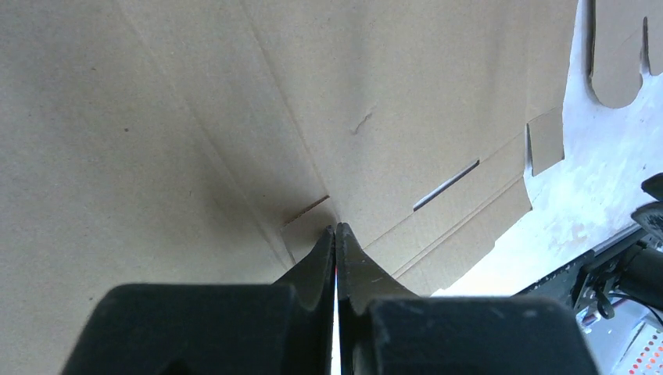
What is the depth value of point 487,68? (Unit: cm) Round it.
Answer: 16
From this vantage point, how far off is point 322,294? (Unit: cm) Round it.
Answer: 8
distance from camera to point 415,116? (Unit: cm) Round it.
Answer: 15
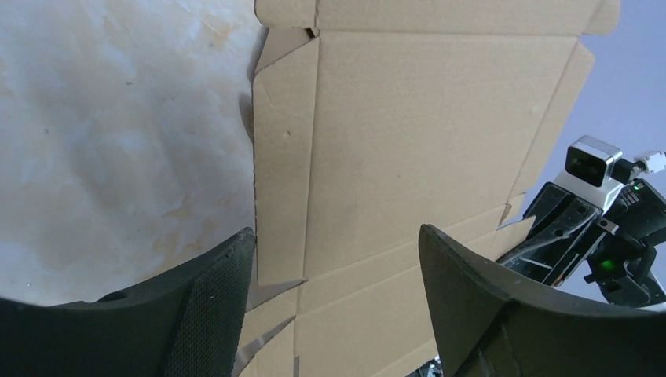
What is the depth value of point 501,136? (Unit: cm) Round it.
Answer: 23
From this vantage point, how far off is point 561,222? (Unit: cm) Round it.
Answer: 35
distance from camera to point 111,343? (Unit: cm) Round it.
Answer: 5
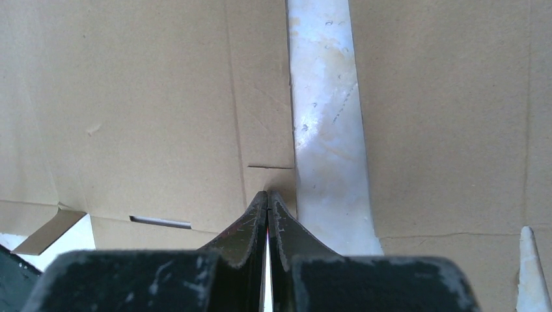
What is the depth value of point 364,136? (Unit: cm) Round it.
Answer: 13
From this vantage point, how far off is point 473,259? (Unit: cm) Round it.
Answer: 13
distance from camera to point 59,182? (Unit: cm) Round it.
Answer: 21
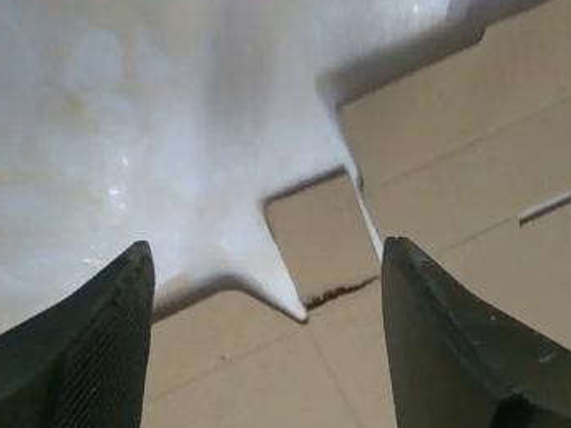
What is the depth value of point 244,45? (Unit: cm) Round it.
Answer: 17
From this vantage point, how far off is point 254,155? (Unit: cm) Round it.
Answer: 19
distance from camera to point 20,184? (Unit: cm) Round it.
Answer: 18
